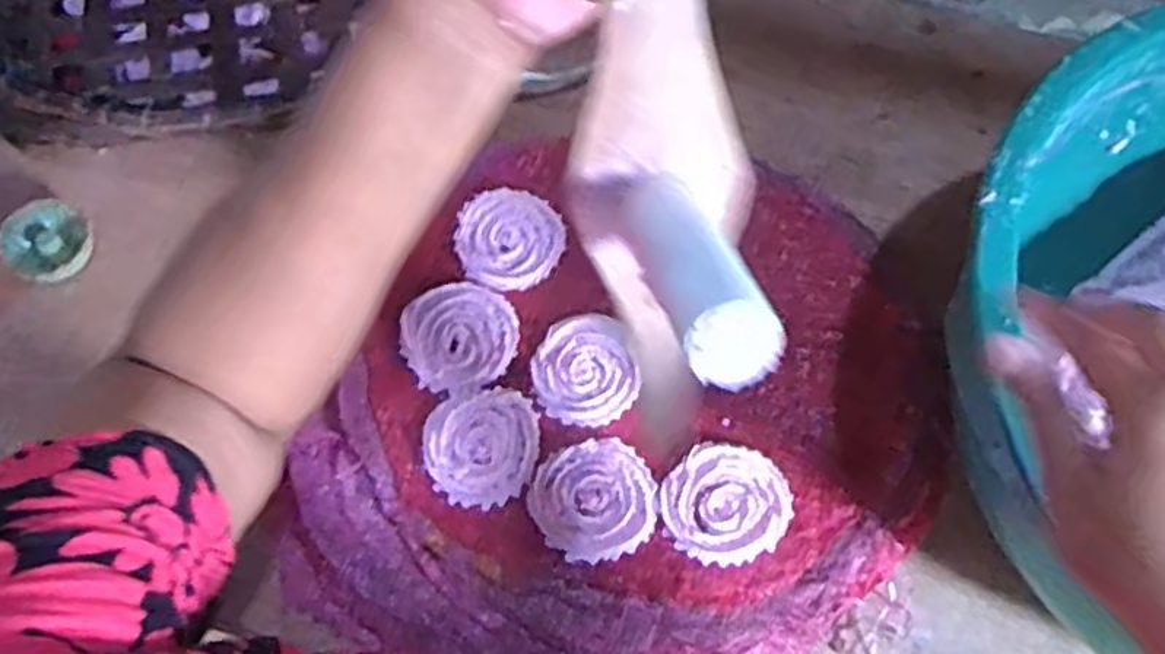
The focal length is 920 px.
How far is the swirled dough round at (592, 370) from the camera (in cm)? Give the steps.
Endpoints: (588, 313), (587, 428)
Real span ≈ 7.7 cm
Span in pixels = √((588 − 587)² + (428 − 313)²) = 115 px
Distance = focal length × real span / span in pixels = 920 × 7.7 / 115 = 61.6 cm
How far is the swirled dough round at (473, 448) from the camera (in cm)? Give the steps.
Endpoints: (483, 389), (483, 510)
Real span ≈ 7.7 cm
Span in pixels = 510 − 389 = 121 px
Distance = focal length × real span / span in pixels = 920 × 7.7 / 121 = 58.5 cm
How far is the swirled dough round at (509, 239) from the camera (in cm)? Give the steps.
Endpoints: (452, 239), (566, 239)
Real span ≈ 8.2 cm
Span in pixels = 566 − 452 = 114 px
Distance = focal length × real span / span in pixels = 920 × 8.2 / 114 = 66.2 cm
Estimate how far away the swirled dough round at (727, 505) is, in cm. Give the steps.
Endpoints: (658, 504), (792, 504)
Real span ≈ 8.3 cm
Span in pixels = 792 − 658 = 134 px
Distance = focal length × real span / span in pixels = 920 × 8.3 / 134 = 57.0 cm
